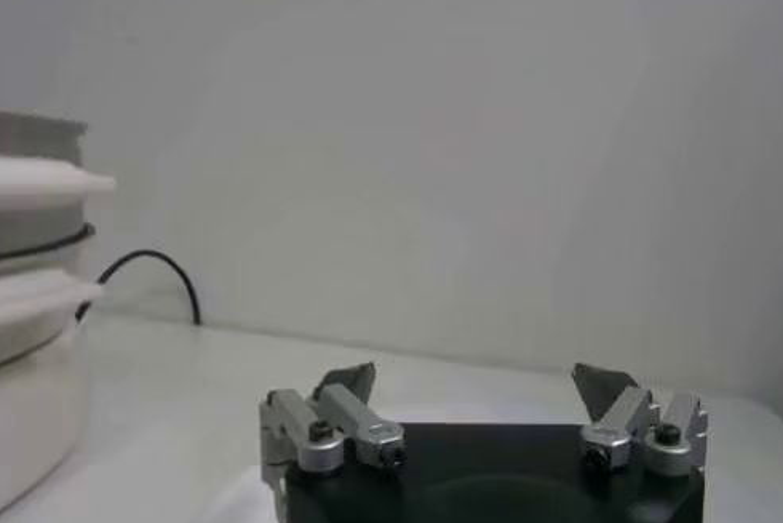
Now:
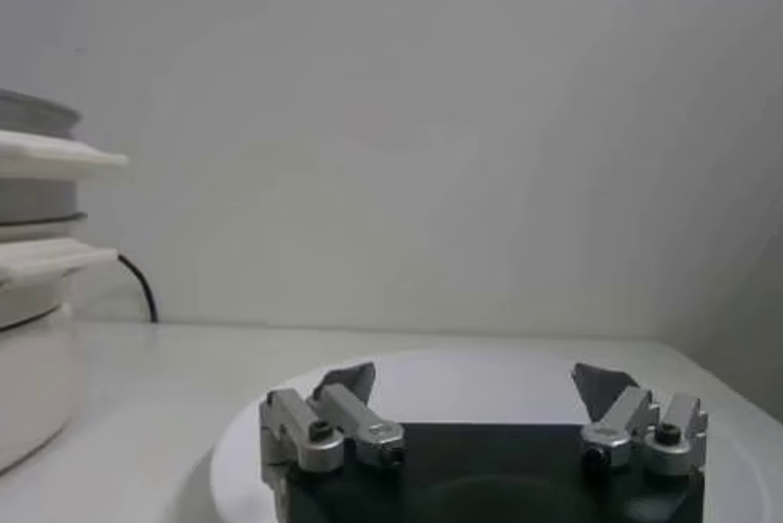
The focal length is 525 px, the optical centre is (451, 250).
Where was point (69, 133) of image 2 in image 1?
[69, 144]
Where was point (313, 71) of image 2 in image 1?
[365, 61]
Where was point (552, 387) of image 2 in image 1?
hidden
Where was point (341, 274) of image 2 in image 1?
[387, 286]
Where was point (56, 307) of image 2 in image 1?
[49, 341]
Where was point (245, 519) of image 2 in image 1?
out of view
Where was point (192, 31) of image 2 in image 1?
[239, 16]
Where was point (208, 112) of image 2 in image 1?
[254, 105]
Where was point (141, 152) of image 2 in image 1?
[186, 146]
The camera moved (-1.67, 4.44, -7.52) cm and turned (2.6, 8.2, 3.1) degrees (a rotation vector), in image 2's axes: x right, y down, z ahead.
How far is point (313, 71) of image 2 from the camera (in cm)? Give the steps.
Match in image 1: (365, 61)
Lens distortion: small
With the camera's turn undone = (365, 61) rotated by (-2.6, -8.2, -3.1) degrees = (278, 88)
Shift in x = 278 − 313 = -35 px
Pixels from centre = 278 − 451 = -173 px
Depth = (focal length × move right − pixels from centre × move ahead) ÷ shift = (525 × (-1.67) − (-173) × (-7.52)) ÷ (-35) = (-876.75 − 1300.96) ÷ (-35) = -2177.71 ÷ (-35) = 62.2 cm
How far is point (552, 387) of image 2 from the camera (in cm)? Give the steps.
Match in image 1: hidden, so can't triangulate
Estimated depth ≈ 46.4 cm
